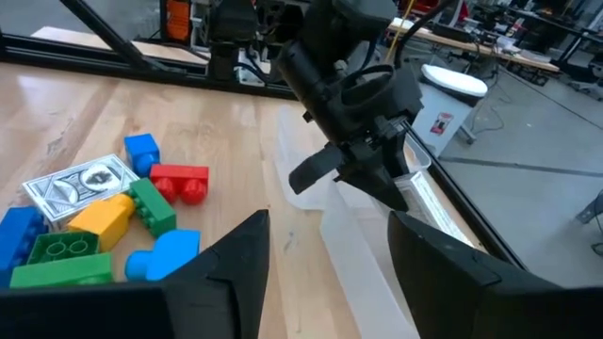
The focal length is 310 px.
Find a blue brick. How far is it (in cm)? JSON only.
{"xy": [141, 146], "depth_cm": 37.1}
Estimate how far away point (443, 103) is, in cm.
194.1
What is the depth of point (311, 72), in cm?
29.3
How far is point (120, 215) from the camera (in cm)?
29.4
